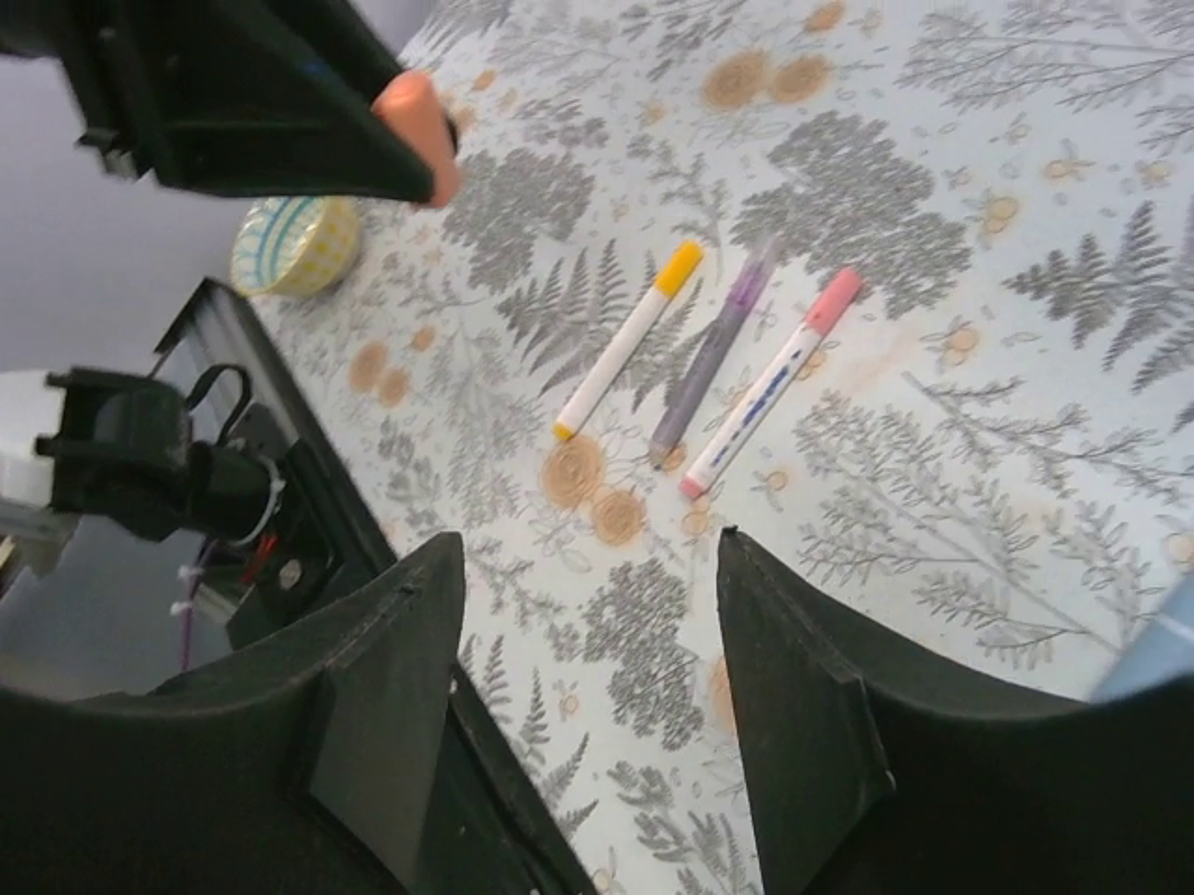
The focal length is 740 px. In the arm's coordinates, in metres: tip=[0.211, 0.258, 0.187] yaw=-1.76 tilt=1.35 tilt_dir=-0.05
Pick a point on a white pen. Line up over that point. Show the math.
White pen: at (834, 299)
Where the gripper would land: (842, 664)
Gap right in the image: about 0.023 m
Gap up in the image: about 0.152 m
Image right, in the arm's axes = (cos(yaw), sin(yaw)) = (cos(-1.76), sin(-1.76)) = (-0.188, -0.982)
Image up, in the arm's axes = (-sin(yaw), cos(yaw)) = (0.982, -0.188)
Move = gap right * image right + gap up * image up = 0.023 * (-0.188, -0.982) + 0.152 * (0.982, -0.188) = (0.145, -0.051) m
New position = tip + move = (0.211, 0.258) + (0.145, -0.051) = (0.356, 0.207) m
Distance to move = sqrt(0.145^2 + (-0.051)^2) = 0.154 m
Lined up before moving (within 0.02 m)? 0.154 >= 0.02, so no
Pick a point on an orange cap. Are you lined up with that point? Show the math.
Orange cap: at (407, 107)
Where the gripper would land: (842, 664)
Gap right in the image: about -0.064 m
Gap up in the image: about 0.158 m
Image right, in the arm's axes = (cos(yaw), sin(yaw)) = (cos(-1.76), sin(-1.76)) = (-0.188, -0.982)
Image up, in the arm's axes = (-sin(yaw), cos(yaw)) = (0.982, -0.188)
Move = gap right * image right + gap up * image up = -0.064 * (-0.188, -0.982) + 0.158 * (0.982, -0.188) = (0.167, 0.033) m
New position = tip + move = (0.211, 0.258) + (0.167, 0.033) = (0.378, 0.291) m
Distance to move = sqrt(0.167^2 + 0.033^2) = 0.170 m
Lined up (within 0.02 m)? 0.170 >= 0.02, so no
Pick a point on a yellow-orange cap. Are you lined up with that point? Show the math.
Yellow-orange cap: at (668, 280)
Where the gripper would land: (842, 664)
Gap right in the image: about -0.057 m
Gap up in the image: about 0.197 m
Image right, in the arm's axes = (cos(yaw), sin(yaw)) = (cos(-1.76), sin(-1.76)) = (-0.188, -0.982)
Image up, in the arm's axes = (-sin(yaw), cos(yaw)) = (0.982, -0.188)
Move = gap right * image right + gap up * image up = -0.057 * (-0.188, -0.982) + 0.197 * (0.982, -0.188) = (0.204, 0.019) m
New position = tip + move = (0.211, 0.258) + (0.204, 0.019) = (0.415, 0.277) m
Distance to move = sqrt(0.204^2 + 0.019^2) = 0.205 m
Lined up (within 0.02 m)? 0.205 >= 0.02, so no
